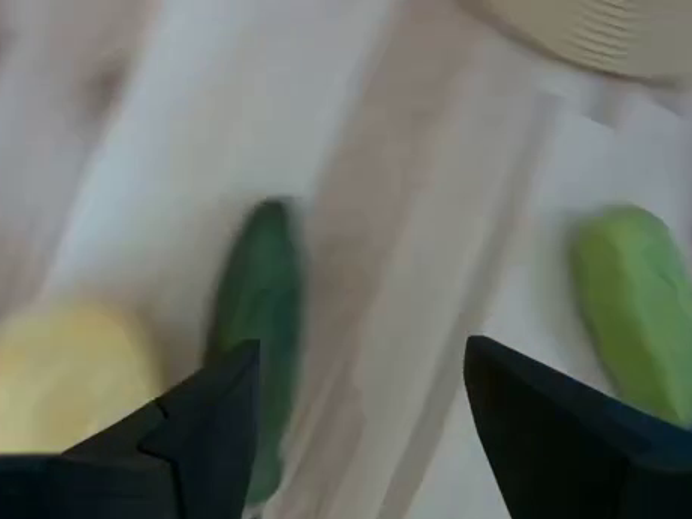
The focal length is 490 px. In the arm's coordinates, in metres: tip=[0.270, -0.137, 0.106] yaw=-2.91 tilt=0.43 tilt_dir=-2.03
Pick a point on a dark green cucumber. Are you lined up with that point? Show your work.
Dark green cucumber: pixel (259, 300)
Where the gripper would land: (284, 320)
Error right in the image: about -0.010 m
Error up in the image: about 0.007 m
Image right, in the arm's axes = (cos(yaw), sin(yaw)) = (cos(-2.91), sin(-2.91)) = (-0.973, -0.230)
Image up, in the arm's axes = (-sin(yaw), cos(yaw)) = (0.230, -0.973)
Move = error right * image right + error up * image up = -0.010 * (-0.973, -0.230) + 0.007 * (0.230, -0.973) = (0.011, -0.005) m
New position = tip + move = (0.270, -0.137) + (0.011, -0.005) = (0.281, -0.142) m
Distance to move = sqrt(0.011^2 + (-0.005)^2) = 0.012 m
Lined up (within 0.02 m)? 0.012 < 0.02, so yes
